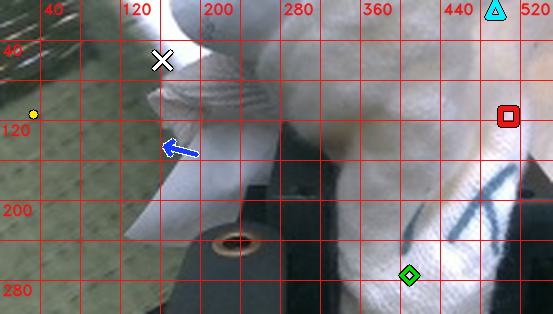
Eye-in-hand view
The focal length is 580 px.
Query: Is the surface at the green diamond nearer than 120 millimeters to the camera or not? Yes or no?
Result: yes
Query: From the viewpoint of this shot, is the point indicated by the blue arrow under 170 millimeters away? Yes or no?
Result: no
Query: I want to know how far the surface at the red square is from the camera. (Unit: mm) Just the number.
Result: 78
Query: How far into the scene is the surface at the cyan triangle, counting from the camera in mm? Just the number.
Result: 79
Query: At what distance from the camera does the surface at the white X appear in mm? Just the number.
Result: 227
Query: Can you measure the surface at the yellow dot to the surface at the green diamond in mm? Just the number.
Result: 316
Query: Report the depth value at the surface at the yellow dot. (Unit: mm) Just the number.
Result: 349
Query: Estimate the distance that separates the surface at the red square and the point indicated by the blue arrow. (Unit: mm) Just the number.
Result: 274
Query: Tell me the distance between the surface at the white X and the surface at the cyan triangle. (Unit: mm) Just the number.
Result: 165
